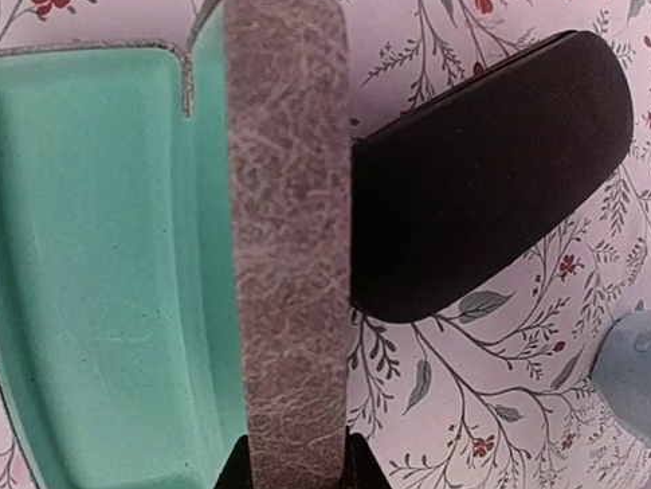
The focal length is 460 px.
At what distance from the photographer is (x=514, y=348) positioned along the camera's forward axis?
0.213 meters

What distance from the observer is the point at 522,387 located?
0.738 ft

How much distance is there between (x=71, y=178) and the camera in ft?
0.367

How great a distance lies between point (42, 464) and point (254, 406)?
0.110 meters

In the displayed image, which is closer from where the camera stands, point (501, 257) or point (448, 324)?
point (501, 257)

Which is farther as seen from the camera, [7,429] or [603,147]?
[603,147]

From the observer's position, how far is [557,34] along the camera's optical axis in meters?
0.167

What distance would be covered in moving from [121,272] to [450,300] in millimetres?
103

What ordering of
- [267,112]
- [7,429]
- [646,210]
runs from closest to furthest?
[267,112], [7,429], [646,210]

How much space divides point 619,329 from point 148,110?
27.1cm

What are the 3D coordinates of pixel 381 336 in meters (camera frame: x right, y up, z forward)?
(0.023, -0.037, 0.180)

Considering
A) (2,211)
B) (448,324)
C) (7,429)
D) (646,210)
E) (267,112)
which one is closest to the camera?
(267,112)

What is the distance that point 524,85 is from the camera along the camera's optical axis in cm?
14.0

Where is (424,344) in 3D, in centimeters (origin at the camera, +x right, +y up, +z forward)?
(4.2, -4.3, 19.0)

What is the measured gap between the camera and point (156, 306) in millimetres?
133

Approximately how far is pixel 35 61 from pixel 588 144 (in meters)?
0.183

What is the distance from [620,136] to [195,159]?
16.9cm

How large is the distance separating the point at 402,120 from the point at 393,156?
17mm

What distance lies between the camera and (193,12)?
0.413 feet

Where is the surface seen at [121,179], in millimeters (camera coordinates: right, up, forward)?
(-57, 18, 118)

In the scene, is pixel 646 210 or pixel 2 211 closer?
pixel 2 211

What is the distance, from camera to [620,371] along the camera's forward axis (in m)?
0.221

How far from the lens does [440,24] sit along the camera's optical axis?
0.158m
